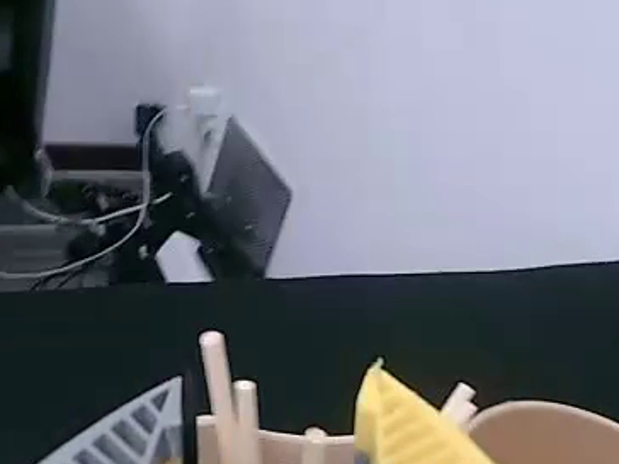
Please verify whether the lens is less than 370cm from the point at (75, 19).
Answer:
Yes
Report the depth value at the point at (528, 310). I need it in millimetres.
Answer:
649mm
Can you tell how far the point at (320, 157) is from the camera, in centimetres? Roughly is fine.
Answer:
120cm
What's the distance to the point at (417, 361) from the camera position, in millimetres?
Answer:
548mm
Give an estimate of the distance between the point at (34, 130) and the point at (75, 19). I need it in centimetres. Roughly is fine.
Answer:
27cm
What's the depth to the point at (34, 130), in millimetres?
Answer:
1675mm
